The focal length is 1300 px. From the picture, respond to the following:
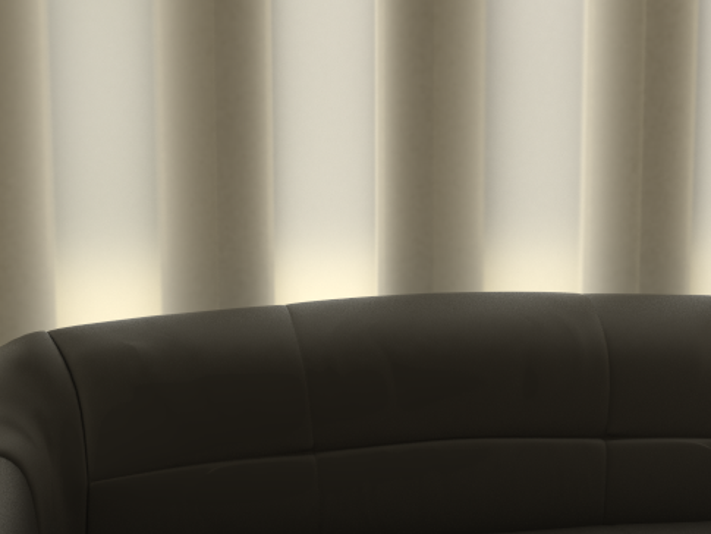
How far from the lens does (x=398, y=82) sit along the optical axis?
3.25 m

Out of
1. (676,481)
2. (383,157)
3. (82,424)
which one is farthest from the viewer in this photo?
(383,157)

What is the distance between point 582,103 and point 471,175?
0.34 meters

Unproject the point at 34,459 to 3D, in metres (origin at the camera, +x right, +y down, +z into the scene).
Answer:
(-0.69, 0.42, 2.77)

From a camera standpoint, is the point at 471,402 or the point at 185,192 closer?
the point at 471,402

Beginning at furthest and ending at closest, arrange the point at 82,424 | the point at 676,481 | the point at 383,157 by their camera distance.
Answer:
the point at 383,157, the point at 676,481, the point at 82,424

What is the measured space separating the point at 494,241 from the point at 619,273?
347mm

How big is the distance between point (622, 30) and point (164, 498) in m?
1.63

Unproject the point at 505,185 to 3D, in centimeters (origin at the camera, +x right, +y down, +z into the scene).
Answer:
(38, -21, 335)

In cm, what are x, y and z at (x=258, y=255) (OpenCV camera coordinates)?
(-24, -3, 325)

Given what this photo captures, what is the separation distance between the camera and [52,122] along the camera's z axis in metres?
3.10

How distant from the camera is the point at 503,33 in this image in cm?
328

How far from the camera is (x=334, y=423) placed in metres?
2.92

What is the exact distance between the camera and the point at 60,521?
2799mm

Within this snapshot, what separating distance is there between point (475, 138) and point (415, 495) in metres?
0.92

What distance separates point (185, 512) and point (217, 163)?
34.1 inches

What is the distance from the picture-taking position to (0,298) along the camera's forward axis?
10.3 ft

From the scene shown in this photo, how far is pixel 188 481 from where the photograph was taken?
2854mm

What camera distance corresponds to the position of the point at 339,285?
331 centimetres

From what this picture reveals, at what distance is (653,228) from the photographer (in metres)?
3.44

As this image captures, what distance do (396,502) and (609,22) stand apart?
4.35ft

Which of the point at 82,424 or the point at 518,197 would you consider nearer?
the point at 82,424

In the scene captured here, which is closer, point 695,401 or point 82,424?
point 82,424
